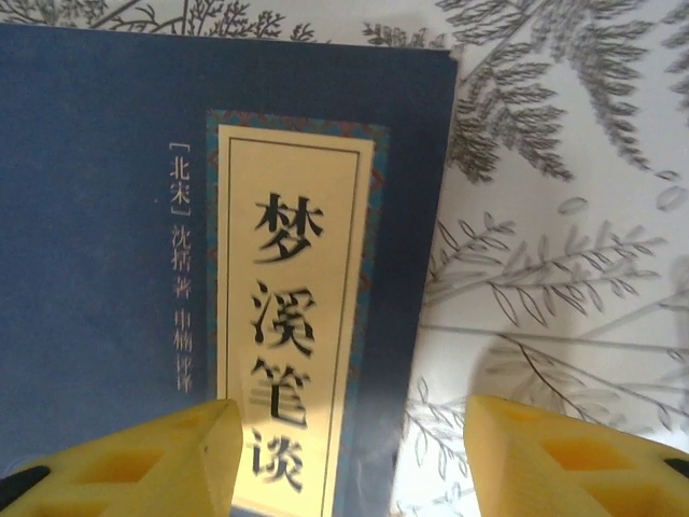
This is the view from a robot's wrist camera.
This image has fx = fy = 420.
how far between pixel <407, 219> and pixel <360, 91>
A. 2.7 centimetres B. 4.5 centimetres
A
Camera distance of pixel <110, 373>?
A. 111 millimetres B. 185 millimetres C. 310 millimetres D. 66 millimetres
A
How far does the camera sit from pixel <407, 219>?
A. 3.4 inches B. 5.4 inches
A
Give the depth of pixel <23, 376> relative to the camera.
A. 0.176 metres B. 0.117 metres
B
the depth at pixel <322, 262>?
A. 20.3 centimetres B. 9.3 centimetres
B
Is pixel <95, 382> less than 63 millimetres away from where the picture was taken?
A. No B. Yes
A
